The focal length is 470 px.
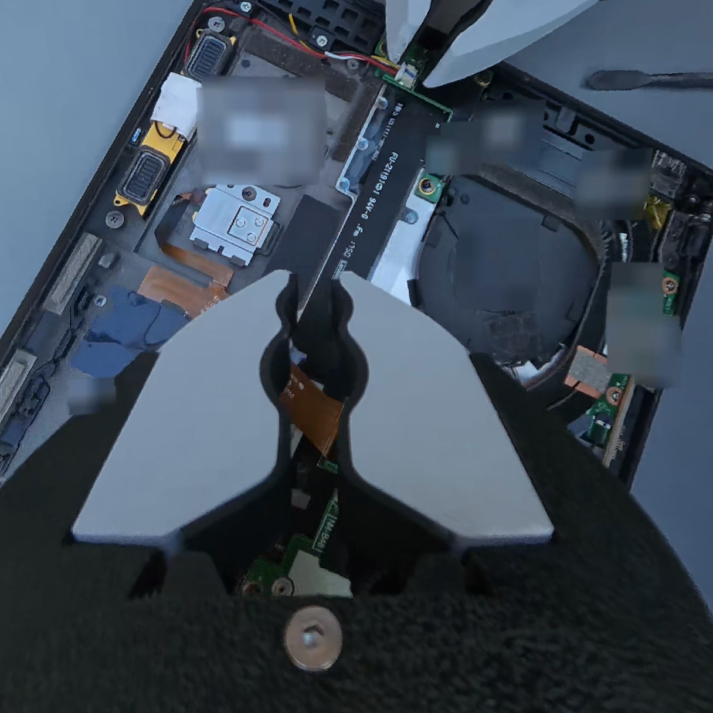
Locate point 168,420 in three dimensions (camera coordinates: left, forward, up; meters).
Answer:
(0.032, 0.078, -0.010)

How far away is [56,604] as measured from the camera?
0.055 m

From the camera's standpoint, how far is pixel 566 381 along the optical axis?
17.5 centimetres

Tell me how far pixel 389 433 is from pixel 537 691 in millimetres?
37

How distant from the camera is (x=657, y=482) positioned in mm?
196

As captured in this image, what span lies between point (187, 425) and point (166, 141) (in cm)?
11.8

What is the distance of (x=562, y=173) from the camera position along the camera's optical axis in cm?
17.8

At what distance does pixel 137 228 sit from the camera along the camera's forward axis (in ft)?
0.501

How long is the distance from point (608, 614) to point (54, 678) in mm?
60

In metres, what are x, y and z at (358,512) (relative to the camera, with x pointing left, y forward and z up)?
(0.000, 0.075, -0.023)

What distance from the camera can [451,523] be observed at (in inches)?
2.66

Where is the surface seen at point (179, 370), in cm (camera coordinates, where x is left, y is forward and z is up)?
(3.4, 8.8, -0.2)

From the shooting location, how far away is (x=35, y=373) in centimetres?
14.4

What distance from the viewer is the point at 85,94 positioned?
0.509 feet

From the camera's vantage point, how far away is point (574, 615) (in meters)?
0.060
